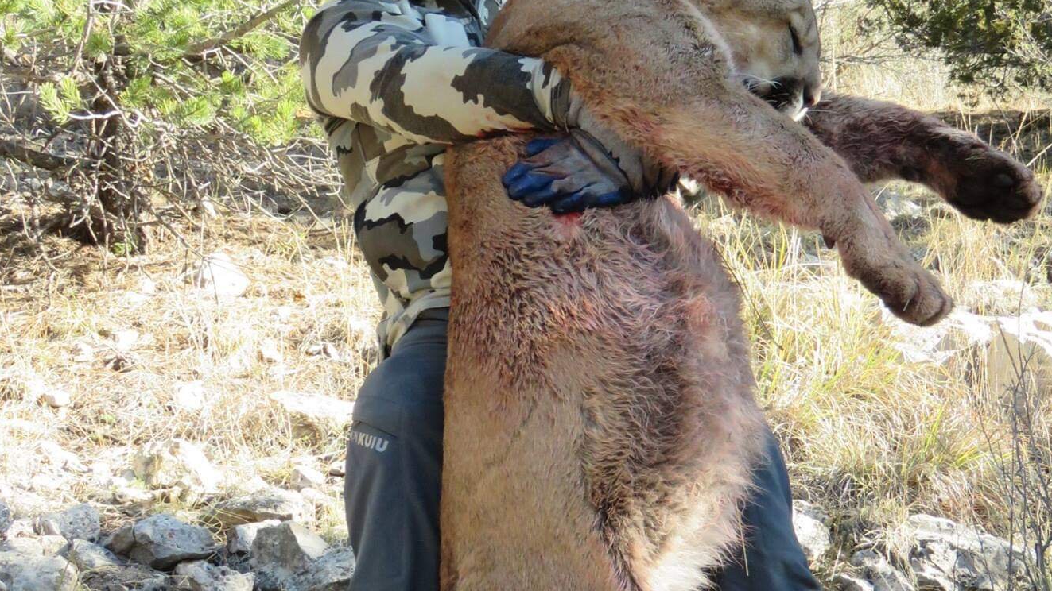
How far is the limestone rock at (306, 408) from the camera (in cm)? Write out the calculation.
Endpoints: (270, 397), (352, 410)
Real size ≈ 38.8 cm
Size in the image = √((352 - 270)² + (410 - 397)²) = 83 px
Focal length ≈ 1340 px
Depth = focal length × real size / size in the image = 1340 × 38.8 / 83 = 626.4 cm
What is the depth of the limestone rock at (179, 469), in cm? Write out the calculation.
Endpoints: (128, 466), (219, 475)
Real size ≈ 37.5 cm
Size in the image = √((219 - 128)² + (475 - 466)²) = 91 px
Depth = focal length × real size / size in the image = 1340 × 37.5 / 91 = 552.2 cm
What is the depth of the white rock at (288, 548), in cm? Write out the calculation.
Endpoints: (250, 549), (327, 549)
Real size ≈ 26.7 cm
Size in the image = 327 - 250 = 77 px
Depth = focal length × real size / size in the image = 1340 × 26.7 / 77 = 464.6 cm
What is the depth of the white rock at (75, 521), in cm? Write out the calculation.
Endpoints: (43, 528), (100, 530)
Real size ≈ 21.0 cm
Size in the image = √((100 - 43)² + (530 - 528)²) = 57 px
Depth = focal length × real size / size in the image = 1340 × 21.0 / 57 = 493.7 cm
